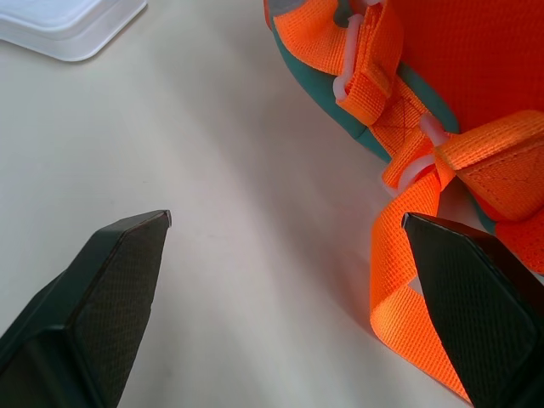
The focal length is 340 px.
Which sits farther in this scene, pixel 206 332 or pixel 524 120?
pixel 206 332

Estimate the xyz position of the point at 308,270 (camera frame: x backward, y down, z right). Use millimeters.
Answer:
(-141, 28, 17)

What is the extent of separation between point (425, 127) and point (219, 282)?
10.1cm

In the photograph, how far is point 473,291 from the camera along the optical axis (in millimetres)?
67

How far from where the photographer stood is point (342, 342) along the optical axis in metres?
0.126

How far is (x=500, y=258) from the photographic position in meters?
0.066

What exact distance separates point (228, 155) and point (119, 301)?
115 millimetres

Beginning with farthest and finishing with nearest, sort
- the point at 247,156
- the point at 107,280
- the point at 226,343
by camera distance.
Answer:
1. the point at 247,156
2. the point at 226,343
3. the point at 107,280

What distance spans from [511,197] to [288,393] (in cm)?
9.9

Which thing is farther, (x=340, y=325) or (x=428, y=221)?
(x=340, y=325)

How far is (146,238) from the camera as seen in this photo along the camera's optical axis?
8.3 cm

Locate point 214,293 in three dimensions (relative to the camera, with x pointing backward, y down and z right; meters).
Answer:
(-0.139, 0.037, -0.022)

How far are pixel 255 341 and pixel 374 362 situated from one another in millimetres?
45

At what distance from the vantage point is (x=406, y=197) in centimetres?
10.6

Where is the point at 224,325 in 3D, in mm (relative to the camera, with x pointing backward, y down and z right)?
(-132, 48, -17)

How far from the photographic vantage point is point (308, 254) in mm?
144

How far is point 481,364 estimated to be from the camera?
65 mm

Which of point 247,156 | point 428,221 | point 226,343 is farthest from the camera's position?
point 247,156

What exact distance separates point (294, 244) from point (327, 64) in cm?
7.4

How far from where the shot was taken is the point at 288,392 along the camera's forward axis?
0.120m

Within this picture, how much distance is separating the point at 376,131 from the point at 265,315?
0.088 m

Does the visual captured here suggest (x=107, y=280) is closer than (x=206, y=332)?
Yes

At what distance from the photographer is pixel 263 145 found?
0.569ft
